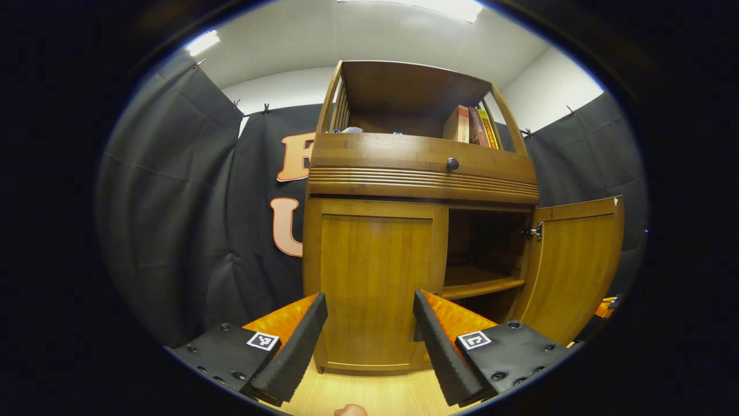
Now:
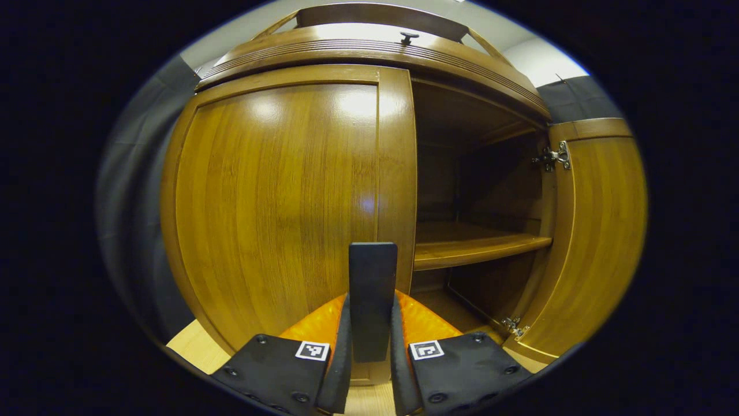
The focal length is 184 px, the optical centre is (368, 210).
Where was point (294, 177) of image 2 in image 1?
[396, 266]
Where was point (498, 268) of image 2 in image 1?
[496, 298]
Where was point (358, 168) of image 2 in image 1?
[423, 263]
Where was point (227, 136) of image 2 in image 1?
[357, 243]
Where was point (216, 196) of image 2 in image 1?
[353, 273]
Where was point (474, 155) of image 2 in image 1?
[486, 218]
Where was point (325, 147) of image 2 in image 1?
[410, 254]
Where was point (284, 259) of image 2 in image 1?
[389, 298]
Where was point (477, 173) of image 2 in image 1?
[487, 231]
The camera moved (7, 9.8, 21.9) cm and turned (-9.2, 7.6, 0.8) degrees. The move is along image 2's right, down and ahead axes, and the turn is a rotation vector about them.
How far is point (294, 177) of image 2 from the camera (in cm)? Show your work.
Same point in image 1: (396, 266)
Lens distortion: too large to triangulate
Depth by eye ~ 14.0 cm
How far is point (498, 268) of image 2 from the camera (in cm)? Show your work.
Same point in image 1: (496, 298)
Lens distortion: too large to triangulate
Depth by eye ~ 33.5 cm
